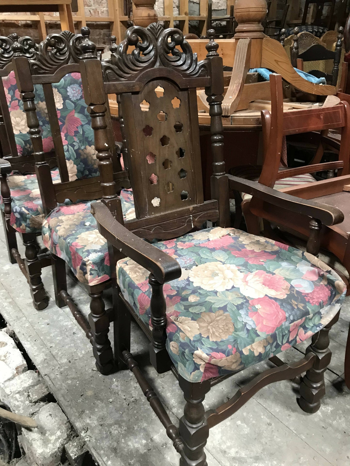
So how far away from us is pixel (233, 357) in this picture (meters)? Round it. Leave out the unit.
1.3
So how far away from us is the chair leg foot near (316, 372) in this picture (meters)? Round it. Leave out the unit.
1.6
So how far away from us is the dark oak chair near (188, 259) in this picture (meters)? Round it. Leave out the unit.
1.5
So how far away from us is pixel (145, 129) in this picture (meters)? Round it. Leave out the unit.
1.6
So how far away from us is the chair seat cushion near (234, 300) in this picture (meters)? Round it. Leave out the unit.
1.4
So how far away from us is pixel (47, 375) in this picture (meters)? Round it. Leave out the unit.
1.8
